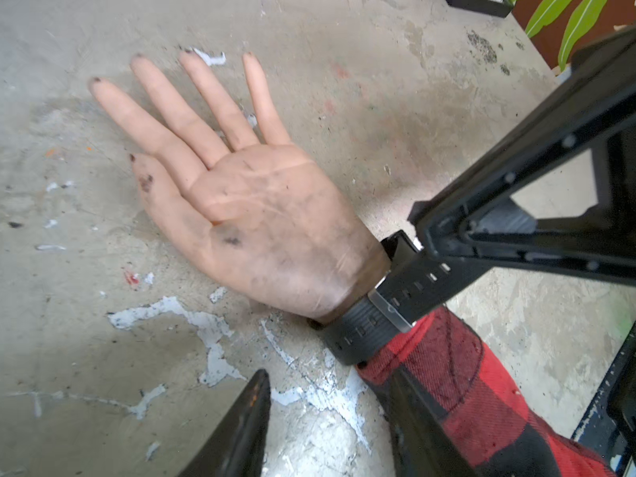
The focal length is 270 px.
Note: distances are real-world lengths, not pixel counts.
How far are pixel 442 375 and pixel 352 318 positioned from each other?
4.8 centimetres

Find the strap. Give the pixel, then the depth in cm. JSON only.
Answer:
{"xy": [365, 330], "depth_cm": 12.4}

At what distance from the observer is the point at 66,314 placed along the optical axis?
138 mm

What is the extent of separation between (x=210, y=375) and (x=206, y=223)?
79 millimetres

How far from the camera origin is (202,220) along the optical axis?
12.4 cm

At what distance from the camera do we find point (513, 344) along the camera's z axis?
0.723ft

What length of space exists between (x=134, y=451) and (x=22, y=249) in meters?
0.108

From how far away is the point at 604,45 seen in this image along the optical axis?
0.270ft

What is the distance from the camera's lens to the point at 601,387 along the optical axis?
237mm

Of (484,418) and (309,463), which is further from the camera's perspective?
(309,463)

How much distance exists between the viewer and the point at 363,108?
250 millimetres

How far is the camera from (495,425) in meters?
0.118

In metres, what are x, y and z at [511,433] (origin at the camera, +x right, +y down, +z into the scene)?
(0.088, 0.083, 0.118)

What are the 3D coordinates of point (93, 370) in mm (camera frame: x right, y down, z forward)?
(-107, 59, 135)

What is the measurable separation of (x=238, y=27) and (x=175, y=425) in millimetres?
275

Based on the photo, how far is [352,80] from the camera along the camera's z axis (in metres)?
0.258

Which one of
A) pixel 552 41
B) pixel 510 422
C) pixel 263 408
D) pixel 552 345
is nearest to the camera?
pixel 263 408

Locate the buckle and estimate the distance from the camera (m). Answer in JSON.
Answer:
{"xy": [391, 310], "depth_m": 0.119}

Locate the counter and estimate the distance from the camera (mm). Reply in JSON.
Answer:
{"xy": [77, 351], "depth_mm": 135}

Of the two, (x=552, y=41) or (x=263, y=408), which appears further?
(x=552, y=41)

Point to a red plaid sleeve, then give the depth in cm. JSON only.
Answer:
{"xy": [469, 384], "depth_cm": 12.1}
